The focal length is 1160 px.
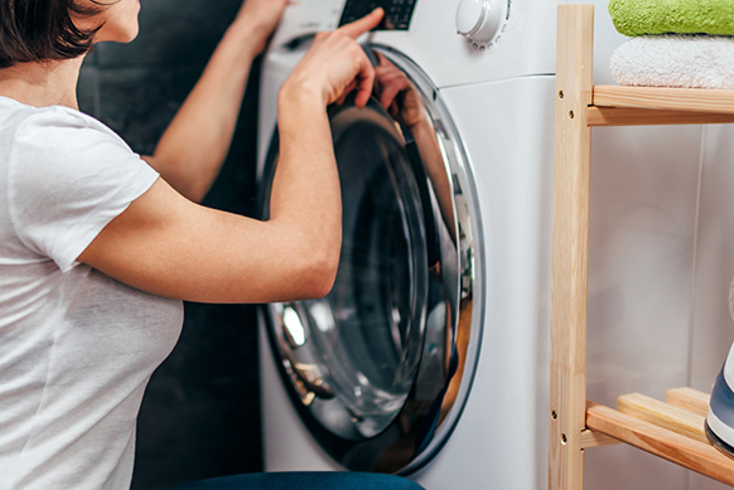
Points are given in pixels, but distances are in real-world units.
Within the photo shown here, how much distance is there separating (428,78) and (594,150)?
0.23m

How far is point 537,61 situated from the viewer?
51.0 inches

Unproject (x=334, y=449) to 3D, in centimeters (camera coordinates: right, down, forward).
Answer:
(-5, 30, 171)

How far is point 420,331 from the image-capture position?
151 centimetres

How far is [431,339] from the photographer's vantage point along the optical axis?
4.84 feet

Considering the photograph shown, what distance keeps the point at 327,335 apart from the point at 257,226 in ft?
2.09

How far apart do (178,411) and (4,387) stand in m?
0.95

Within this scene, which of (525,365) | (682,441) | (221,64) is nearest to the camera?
(682,441)

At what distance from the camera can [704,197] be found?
143 cm

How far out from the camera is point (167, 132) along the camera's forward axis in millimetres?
1752

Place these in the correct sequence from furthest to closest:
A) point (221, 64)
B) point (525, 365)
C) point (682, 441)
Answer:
point (221, 64)
point (525, 365)
point (682, 441)

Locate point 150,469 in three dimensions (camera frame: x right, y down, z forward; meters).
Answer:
(-0.37, 0.39, 2.02)

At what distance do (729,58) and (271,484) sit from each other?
777 mm

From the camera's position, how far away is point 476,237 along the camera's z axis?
4.56 feet

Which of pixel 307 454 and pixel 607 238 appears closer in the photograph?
pixel 607 238

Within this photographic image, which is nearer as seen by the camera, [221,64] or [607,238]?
[607,238]

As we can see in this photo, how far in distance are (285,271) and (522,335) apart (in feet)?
1.02

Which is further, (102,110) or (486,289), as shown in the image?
(102,110)

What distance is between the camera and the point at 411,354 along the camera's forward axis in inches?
60.3

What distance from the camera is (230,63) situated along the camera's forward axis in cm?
179

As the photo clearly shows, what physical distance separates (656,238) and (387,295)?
0.44 m

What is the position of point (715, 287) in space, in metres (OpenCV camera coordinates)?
(0.44, 0.05, 1.46)

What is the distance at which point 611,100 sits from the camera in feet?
3.82
